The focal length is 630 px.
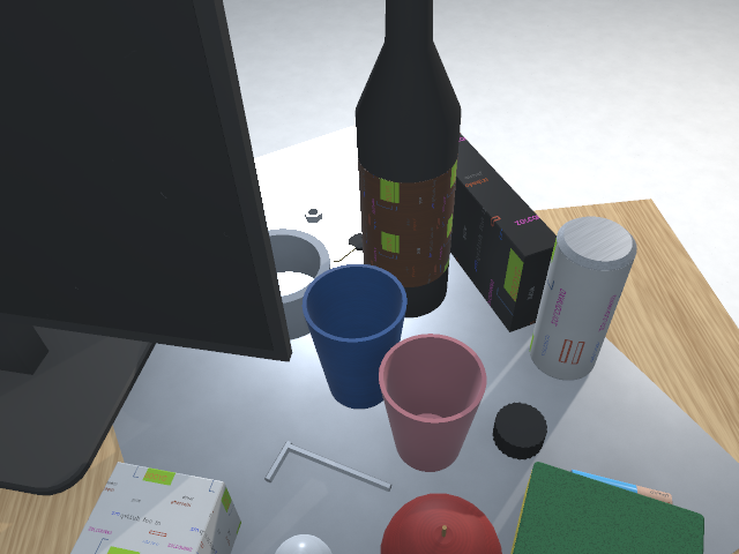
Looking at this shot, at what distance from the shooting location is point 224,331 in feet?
1.33

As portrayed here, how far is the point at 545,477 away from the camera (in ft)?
1.35

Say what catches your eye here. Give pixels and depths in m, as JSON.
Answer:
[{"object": "cup", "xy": [355, 315], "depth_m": 0.500}, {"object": "cap", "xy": [520, 431], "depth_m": 0.461}, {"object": "can", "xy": [581, 296], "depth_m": 0.437}, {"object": "hex key", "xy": [325, 463], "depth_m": 0.463}]

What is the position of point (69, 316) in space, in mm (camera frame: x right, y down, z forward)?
(-202, 27, 428)

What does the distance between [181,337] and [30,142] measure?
0.507 feet

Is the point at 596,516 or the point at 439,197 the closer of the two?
the point at 596,516

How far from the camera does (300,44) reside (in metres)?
2.44

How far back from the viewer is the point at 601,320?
455 mm

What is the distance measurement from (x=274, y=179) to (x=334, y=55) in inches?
71.05

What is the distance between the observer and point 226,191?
1.042 ft

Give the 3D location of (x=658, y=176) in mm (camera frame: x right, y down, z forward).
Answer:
(823, -287, 1805)

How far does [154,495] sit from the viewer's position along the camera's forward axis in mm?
389

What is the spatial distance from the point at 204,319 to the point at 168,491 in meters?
0.11

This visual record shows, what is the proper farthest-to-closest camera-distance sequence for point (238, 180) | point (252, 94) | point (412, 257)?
point (252, 94), point (412, 257), point (238, 180)

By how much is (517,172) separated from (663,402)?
4.644 feet

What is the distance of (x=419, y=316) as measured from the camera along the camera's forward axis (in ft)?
1.85

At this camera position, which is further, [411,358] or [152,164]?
[411,358]

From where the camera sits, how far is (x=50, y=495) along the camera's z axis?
45.9cm
